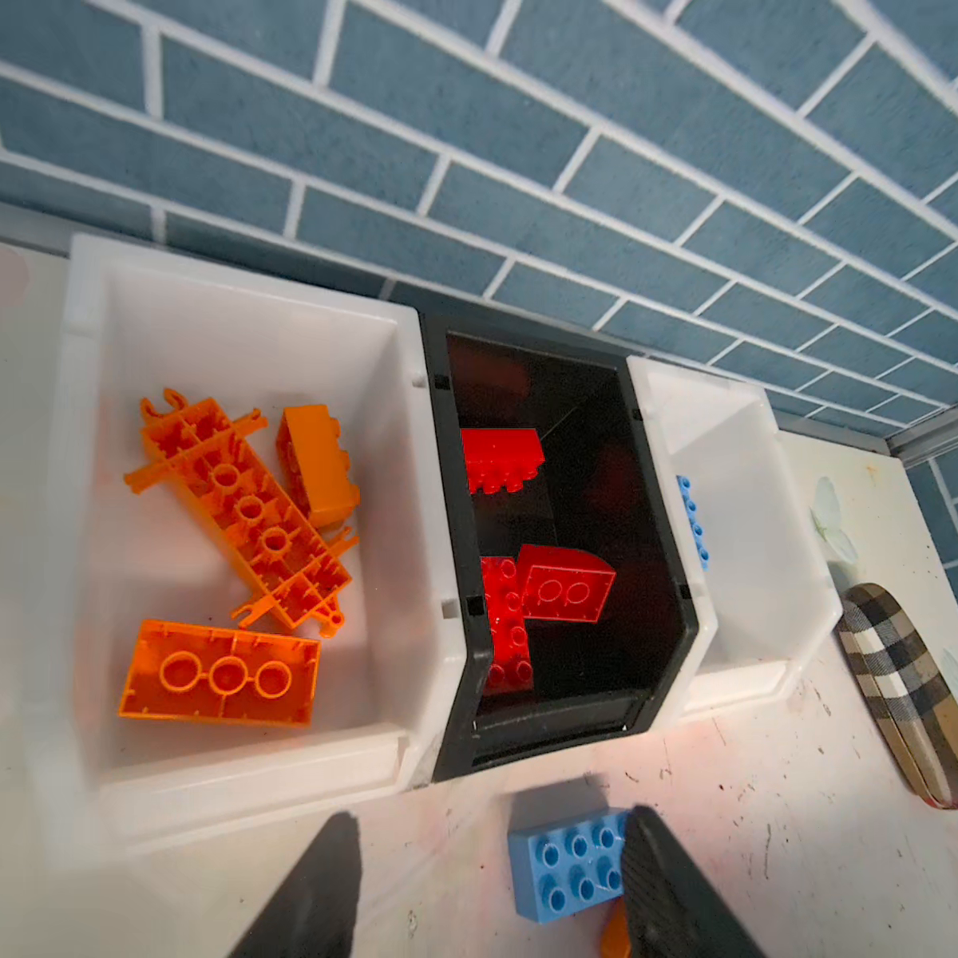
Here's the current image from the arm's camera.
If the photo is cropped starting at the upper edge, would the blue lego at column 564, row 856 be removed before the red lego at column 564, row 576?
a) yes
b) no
b)
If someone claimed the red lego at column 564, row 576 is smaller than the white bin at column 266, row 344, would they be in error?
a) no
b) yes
a)
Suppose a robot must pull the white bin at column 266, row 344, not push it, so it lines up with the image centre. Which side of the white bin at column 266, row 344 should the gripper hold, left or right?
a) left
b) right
b)
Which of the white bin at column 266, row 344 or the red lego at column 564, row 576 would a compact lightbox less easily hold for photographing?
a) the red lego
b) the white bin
b)
